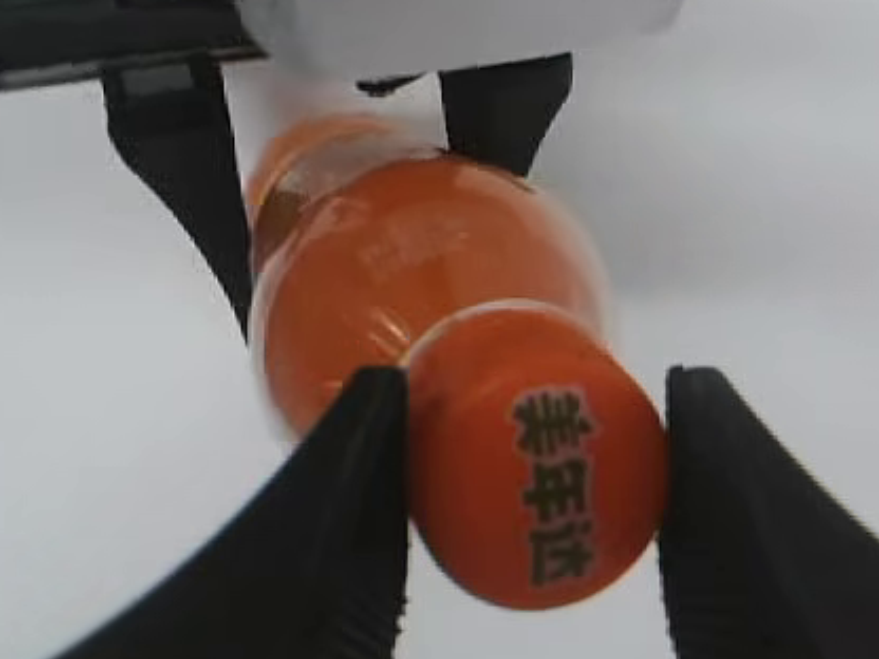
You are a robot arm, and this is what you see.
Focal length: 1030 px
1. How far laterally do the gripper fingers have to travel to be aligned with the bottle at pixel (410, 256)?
About 1.8 centimetres to the left.
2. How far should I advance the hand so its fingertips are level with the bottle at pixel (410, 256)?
3.6 centimetres or so.
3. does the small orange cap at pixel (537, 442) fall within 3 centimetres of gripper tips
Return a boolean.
true
